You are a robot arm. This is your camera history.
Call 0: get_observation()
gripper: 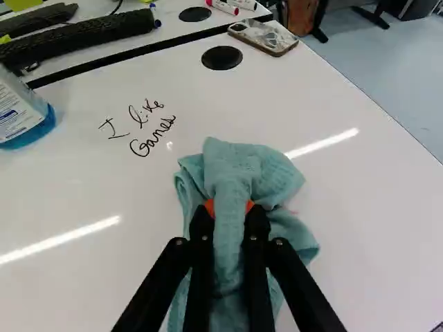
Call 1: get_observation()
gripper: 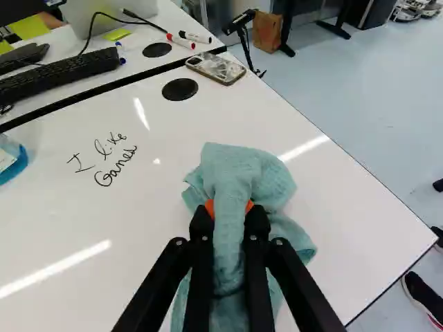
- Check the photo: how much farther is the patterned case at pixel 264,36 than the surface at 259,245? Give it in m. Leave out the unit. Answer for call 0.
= 0.250
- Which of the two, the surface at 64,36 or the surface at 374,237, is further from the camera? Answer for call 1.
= surface at 64,36
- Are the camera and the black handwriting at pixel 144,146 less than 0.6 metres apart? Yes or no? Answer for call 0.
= Yes
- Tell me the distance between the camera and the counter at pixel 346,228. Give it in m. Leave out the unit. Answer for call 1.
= 0.228
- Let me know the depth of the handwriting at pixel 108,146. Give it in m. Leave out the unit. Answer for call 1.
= 0.322
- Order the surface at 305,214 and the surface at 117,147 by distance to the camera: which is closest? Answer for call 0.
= surface at 305,214
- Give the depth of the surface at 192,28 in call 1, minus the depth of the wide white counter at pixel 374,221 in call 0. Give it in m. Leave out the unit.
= 0.378
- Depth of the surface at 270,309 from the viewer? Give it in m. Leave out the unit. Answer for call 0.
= 0.083
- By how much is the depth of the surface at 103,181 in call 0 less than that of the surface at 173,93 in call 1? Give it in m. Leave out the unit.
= 0.164
